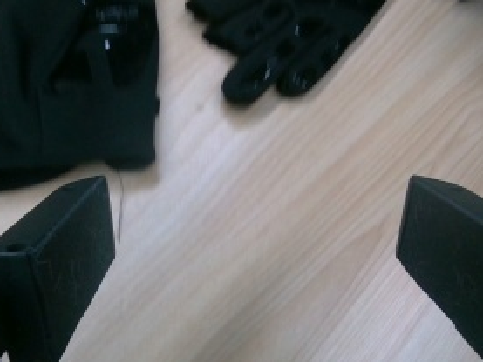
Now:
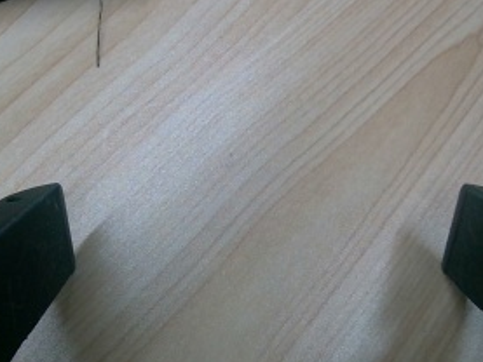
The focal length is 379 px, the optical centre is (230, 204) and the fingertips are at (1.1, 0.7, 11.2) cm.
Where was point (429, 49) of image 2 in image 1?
[345, 238]
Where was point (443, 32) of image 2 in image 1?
[356, 224]
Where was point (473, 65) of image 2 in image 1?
[373, 251]
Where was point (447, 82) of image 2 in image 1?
[353, 266]
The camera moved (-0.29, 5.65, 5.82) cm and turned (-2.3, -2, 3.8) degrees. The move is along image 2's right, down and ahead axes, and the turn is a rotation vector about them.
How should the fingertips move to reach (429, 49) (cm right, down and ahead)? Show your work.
In image 1: (345, 238)
Lens distortion: small
Corrected for the turn = (345, 238) rotated by (2.3, 2, -3.8) degrees = (361, 215)
Disparity in y = 215 - 49 = 166 px
Pixels from centre = 215 - 204 = 11 px
Depth = (focal length · move down - pixels from centre · move ahead) / disparity = (379 · 5.65 - 11 · 5.82) / 166 = (2141.35 - 64.02) / 166 = 2077.33 / 166 = 12.5 cm
Right of the camera ≈ 6.7 cm
Down from the camera ≈ -5.2 cm
Offset = (right, down, depth) - fingertips = (6.7, -5.2, 12.5) - (1.1, 0.7, 11.2) = (5.6, -5.9, 1.3) cm
Between the fingers? no
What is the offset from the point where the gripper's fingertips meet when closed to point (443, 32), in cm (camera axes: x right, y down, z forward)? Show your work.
In image 1: (356, 224)
Lens distortion: small
Corrected for the turn = (356, 224) rotated by (2.3, 2, -3.8) degrees = (371, 200)
Disparity in y = 200 - 32 = 168 px
Pixels from centre = 200 - 204 = -4 px
Depth = (focal length · move down - pixels from centre · move ahead) / disparity = (379 · 5.65 - (-4) · 5.82) / 168 = (2141.35 - (-23.28)) / 168 = 2164.63 / 168 = 12.9 cm
Right of the camera ≈ 7.4 cm
Down from the camera ≈ -6.0 cm
Offset = (right, down, depth) - fingertips = (7.4, -6.0, 12.9) - (1.1, 0.7, 11.2) = (6.3, -6.7, 1.7) cm
Between the fingers? no
